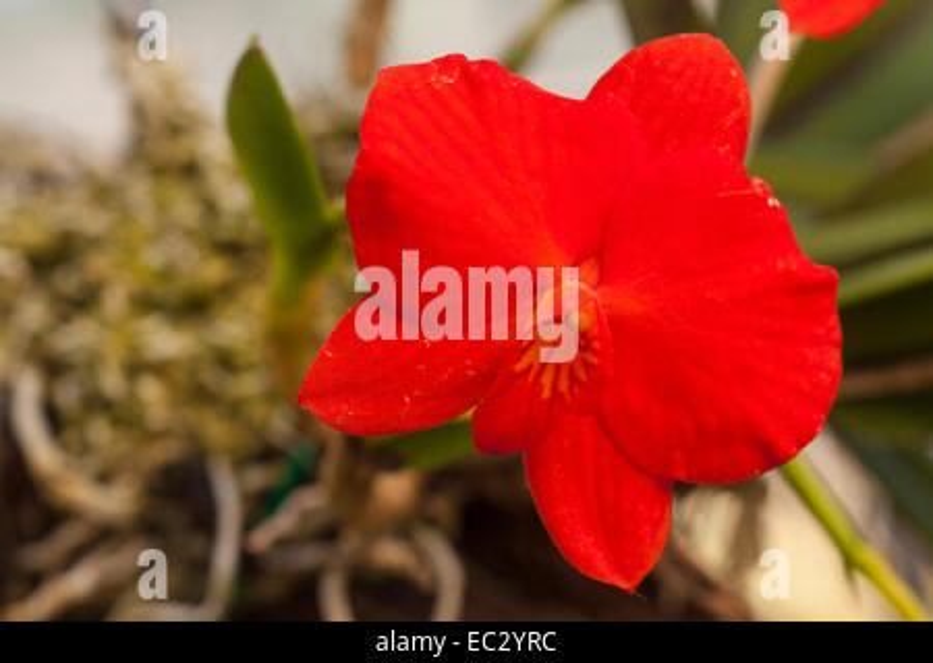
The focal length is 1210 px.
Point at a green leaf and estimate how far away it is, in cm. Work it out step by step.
Pixel: (278, 173)
Edges: (247, 48), (307, 276)
Size in the image = √((307 - 247)² + (276 - 48)²) = 236 px
Actual size ≈ 3.1 cm
Depth = focal length · actual size / size in the image = 1210 · 3.1 / 236 = 15.9 cm
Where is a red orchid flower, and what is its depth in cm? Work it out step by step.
Pixel: (639, 260)
Edges: (403, 69), (755, 475)
Size in the image = √((755 - 403)² + (475 - 69)²) = 537 px
Actual size ≈ 5.2 cm
Depth = focal length · actual size / size in the image = 1210 · 5.2 / 537 = 11.7 cm
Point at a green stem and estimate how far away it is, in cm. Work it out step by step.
Pixel: (853, 539)
Edges: (788, 463), (919, 620)
Size in the image = √((919 - 788)² + (620 - 463)²) = 204 px
Actual size ≈ 2.8 cm
Depth = focal length · actual size / size in the image = 1210 · 2.8 / 204 = 16.6 cm
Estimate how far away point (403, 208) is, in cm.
11.3
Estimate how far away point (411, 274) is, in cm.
11.4
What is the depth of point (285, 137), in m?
0.156
